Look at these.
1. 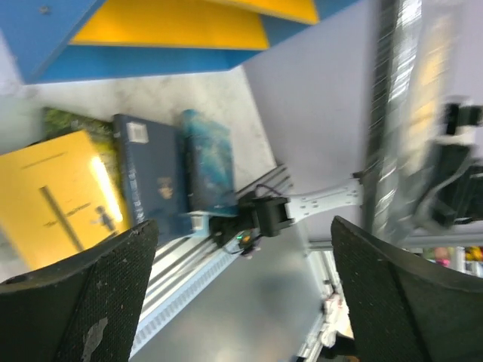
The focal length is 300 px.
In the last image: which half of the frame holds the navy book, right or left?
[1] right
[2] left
2
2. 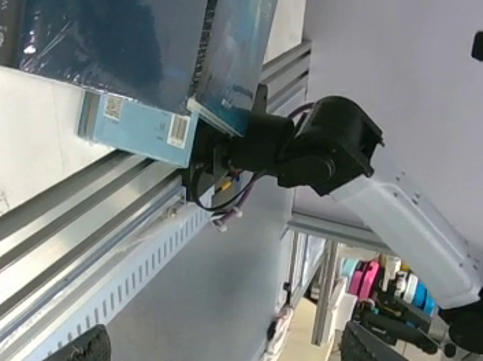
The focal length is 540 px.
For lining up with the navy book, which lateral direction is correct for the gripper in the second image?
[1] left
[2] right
1
